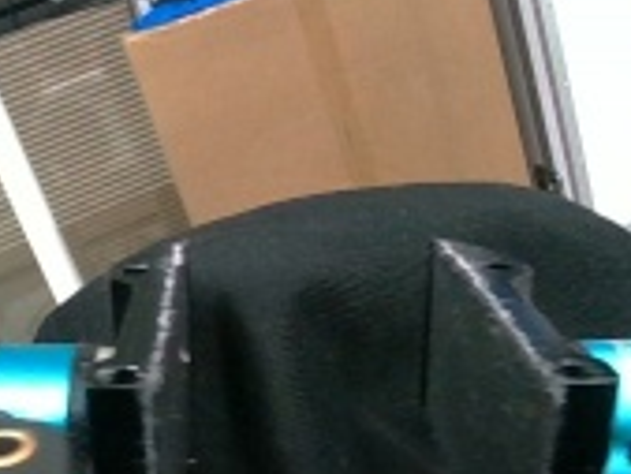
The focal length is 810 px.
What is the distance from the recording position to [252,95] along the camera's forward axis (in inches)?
63.63

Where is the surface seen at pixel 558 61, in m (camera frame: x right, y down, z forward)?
(0.492, -0.360, 1.750)

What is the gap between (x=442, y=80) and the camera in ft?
5.62

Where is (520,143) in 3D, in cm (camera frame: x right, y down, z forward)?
(42.9, -19.7, 179.4)

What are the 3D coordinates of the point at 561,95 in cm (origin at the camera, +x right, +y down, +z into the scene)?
(50.6, -29.4, 176.8)

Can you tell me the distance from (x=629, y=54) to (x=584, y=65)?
105 millimetres

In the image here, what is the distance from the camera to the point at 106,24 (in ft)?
7.81

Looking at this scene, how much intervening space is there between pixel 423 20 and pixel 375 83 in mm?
159

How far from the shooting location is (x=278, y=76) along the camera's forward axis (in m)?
1.62

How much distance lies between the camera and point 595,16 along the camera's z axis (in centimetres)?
174.5

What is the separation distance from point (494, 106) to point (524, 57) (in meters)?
0.15

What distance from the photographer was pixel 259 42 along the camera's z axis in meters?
1.59

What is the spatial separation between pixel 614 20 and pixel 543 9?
0.523 ft

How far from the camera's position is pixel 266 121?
5.345ft

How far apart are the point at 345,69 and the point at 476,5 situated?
0.30m

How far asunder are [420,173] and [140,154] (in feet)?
3.54

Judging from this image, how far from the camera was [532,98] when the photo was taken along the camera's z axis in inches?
72.67

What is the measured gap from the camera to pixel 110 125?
245.0cm
